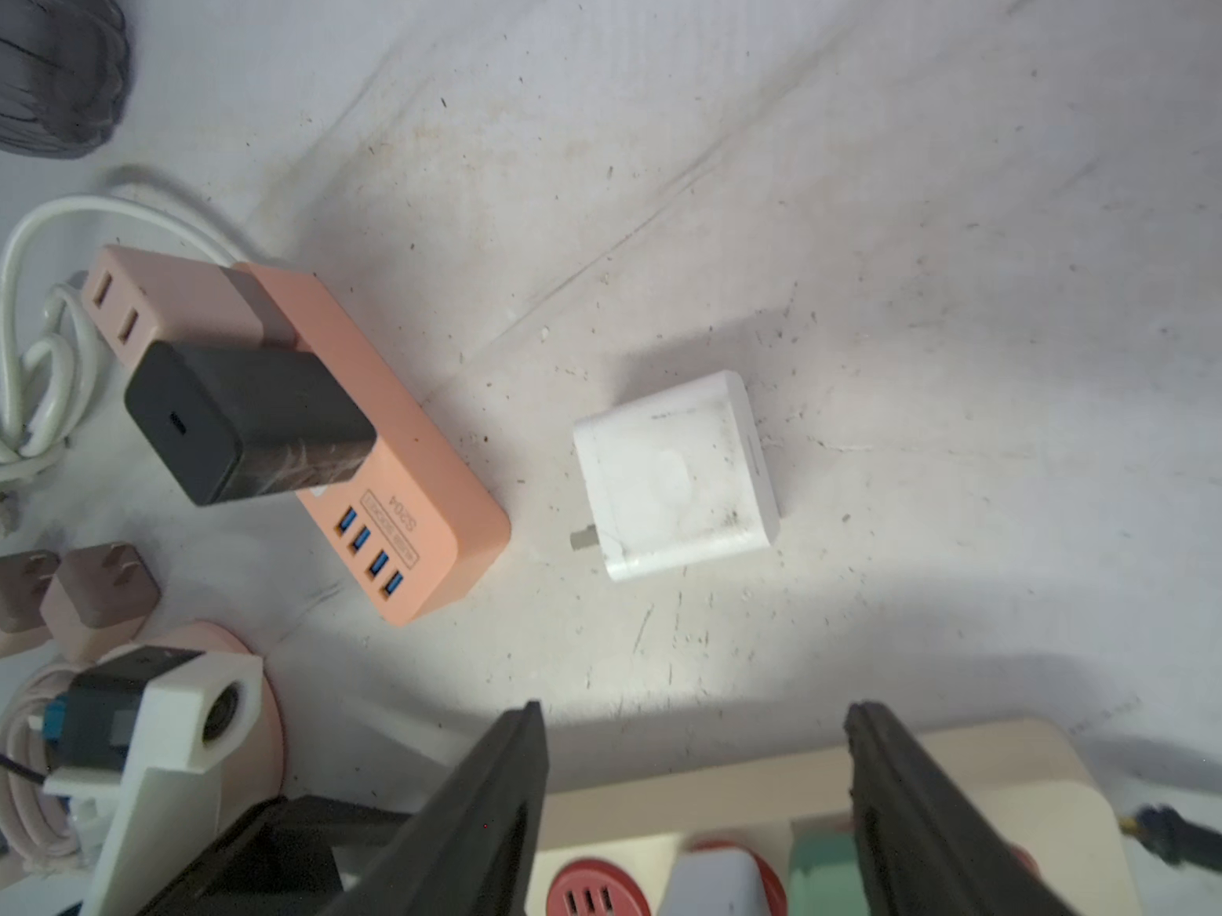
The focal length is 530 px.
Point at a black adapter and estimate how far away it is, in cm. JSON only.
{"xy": [245, 423], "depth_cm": 16.3}
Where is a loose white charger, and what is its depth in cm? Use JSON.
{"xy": [674, 474], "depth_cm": 16.9}
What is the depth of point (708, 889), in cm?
15.0
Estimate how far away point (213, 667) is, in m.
0.20
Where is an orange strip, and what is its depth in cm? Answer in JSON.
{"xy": [401, 497], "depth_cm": 20.2}
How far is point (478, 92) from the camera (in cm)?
22.0
